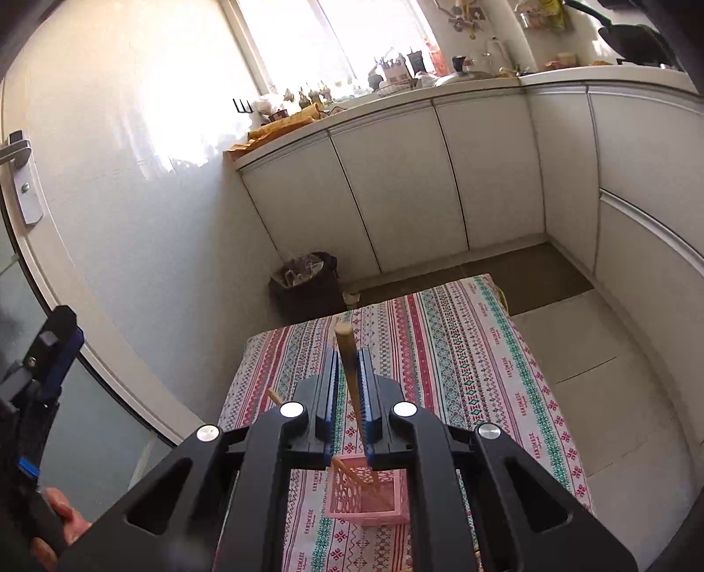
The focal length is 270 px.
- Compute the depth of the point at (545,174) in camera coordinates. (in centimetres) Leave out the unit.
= 82.3
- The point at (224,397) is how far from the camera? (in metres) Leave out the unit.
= 0.669
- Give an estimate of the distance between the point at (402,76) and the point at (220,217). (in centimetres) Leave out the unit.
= 118.4
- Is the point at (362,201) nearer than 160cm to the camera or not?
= yes
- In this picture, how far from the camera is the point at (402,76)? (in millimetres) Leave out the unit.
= 1098
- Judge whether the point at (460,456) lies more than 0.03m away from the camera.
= yes
